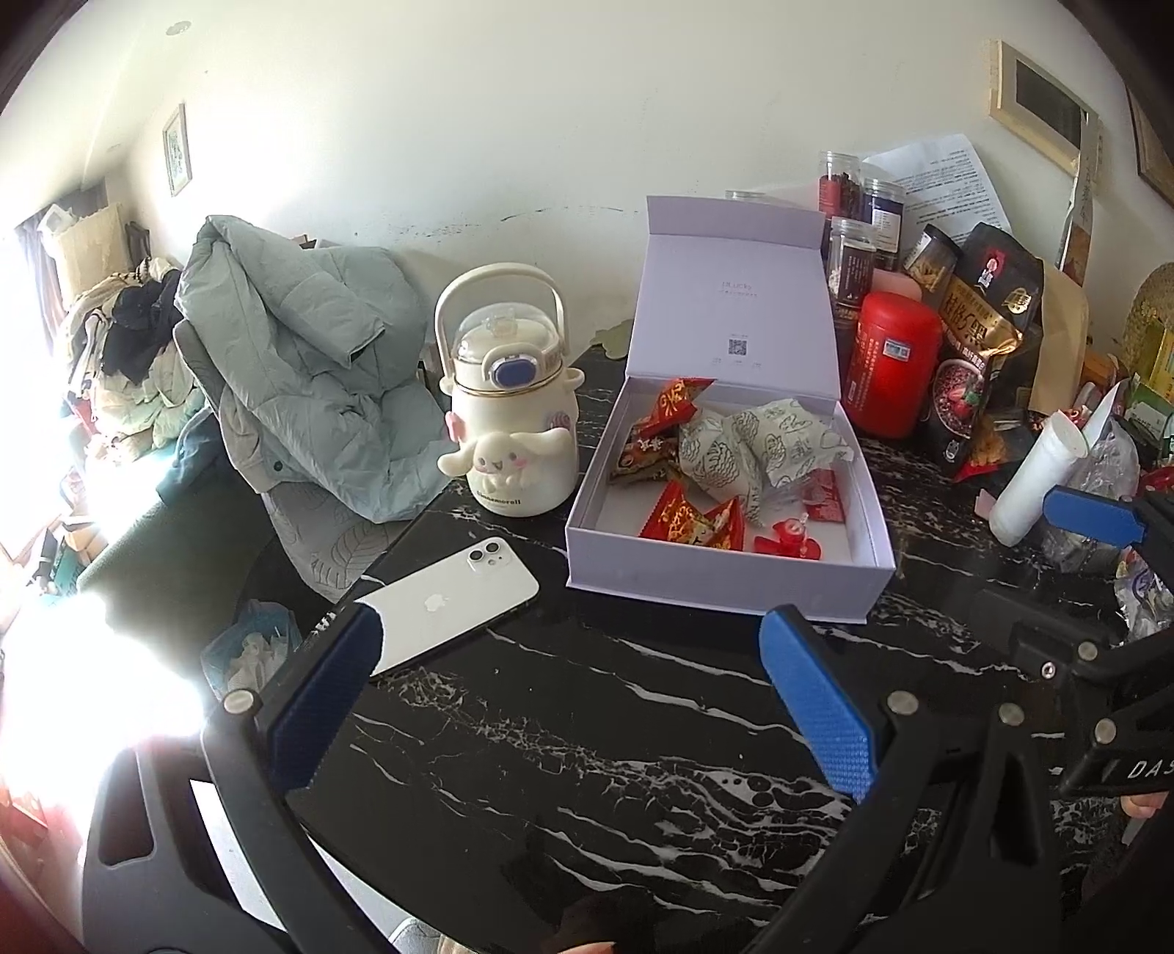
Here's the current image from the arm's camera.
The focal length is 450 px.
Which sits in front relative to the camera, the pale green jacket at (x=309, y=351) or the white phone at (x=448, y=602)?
The white phone is closer to the camera.

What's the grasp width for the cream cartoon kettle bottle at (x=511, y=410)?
It measures about 10.1 centimeters.

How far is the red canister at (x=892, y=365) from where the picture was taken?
I'd say 38.4 centimeters.

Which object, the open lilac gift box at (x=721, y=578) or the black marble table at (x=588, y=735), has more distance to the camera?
The open lilac gift box, by depth.

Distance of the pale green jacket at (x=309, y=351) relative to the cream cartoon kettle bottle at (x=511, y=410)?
They're about 62.3 centimeters apart.

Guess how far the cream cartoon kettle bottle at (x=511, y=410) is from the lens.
Depth: 30.8 centimeters.

